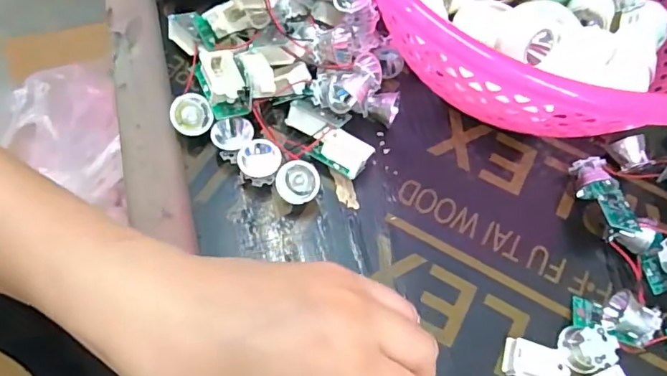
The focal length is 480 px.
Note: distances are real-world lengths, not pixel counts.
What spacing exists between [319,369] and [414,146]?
0.547ft

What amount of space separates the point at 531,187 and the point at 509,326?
0.275ft

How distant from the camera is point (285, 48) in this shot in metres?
0.258

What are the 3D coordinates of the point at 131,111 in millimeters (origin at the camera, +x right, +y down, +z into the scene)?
(-117, -44, 278)

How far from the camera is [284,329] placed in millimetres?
166

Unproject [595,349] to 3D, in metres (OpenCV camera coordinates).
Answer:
(0.125, 0.077, 0.229)

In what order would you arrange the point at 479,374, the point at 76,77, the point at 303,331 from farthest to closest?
1. the point at 76,77
2. the point at 479,374
3. the point at 303,331

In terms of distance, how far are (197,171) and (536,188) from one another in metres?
0.199

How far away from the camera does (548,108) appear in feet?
0.739

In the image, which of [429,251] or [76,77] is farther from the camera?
[76,77]

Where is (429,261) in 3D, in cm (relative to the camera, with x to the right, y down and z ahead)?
(5.2, 4.0, 26.1)

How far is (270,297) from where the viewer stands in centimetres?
17.6

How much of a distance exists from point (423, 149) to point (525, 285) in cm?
9.6

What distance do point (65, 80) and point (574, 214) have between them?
0.755 metres

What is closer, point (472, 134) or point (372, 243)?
point (372, 243)

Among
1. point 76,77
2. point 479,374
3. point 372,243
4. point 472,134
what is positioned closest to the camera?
point 479,374

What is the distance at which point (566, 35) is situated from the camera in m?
0.296

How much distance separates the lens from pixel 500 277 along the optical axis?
0.259m

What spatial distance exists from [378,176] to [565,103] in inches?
4.17

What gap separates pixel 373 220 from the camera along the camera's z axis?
26.9 centimetres

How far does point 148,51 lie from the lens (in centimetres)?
30.4

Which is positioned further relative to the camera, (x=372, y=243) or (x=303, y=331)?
(x=372, y=243)

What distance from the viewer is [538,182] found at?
28.5 centimetres
